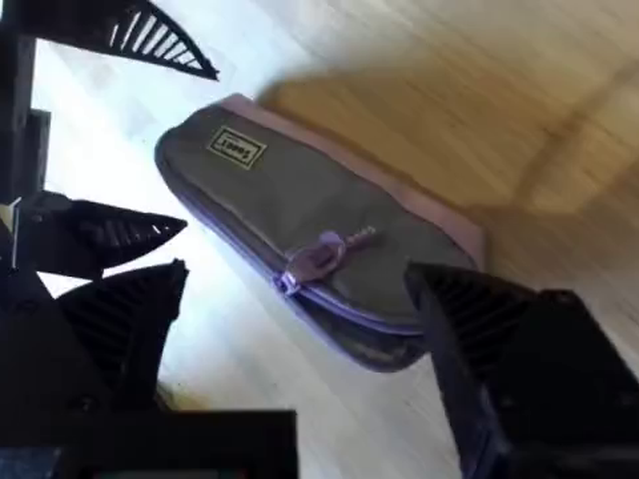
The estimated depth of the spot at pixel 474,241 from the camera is 28.4 centimeters.
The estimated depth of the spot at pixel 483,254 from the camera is 28.9 centimeters.
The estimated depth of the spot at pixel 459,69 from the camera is 28.1 centimeters.
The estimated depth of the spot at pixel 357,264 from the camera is 25.0 centimeters.
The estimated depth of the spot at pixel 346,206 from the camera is 27.9 centimeters.
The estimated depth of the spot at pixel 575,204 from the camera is 26.4 centimeters.
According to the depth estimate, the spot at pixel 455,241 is 27.5 centimeters from the camera.
